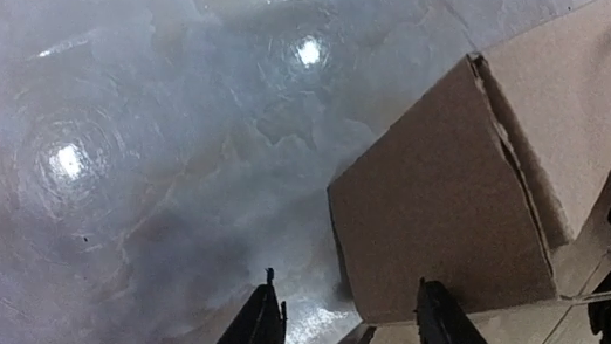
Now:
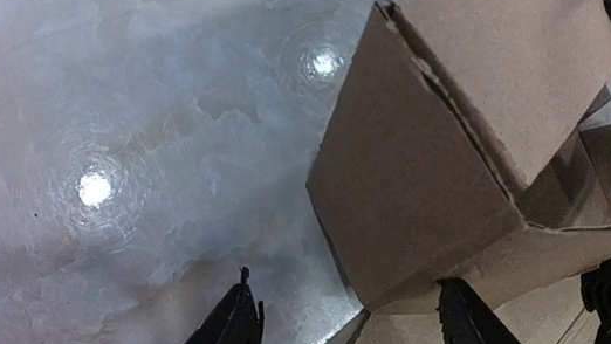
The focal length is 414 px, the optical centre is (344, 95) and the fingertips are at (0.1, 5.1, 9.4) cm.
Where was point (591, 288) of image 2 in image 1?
[600, 313]
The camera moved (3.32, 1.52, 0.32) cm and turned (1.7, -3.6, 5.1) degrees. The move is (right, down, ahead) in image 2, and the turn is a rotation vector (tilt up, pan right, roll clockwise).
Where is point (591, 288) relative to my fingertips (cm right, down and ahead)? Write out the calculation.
In image 1: (600, 313)
Lens distortion: too large to triangulate
Depth ≈ 11.8 cm
Right of the camera ≈ 8.8 cm
Down from the camera ≈ 6.9 cm
Offset = (right, down, depth) − fingertips = (8.8, 6.9, 11.8) − (0.1, 5.1, 9.4) = (8.7, 1.8, 2.4) cm
Between the fingers? no
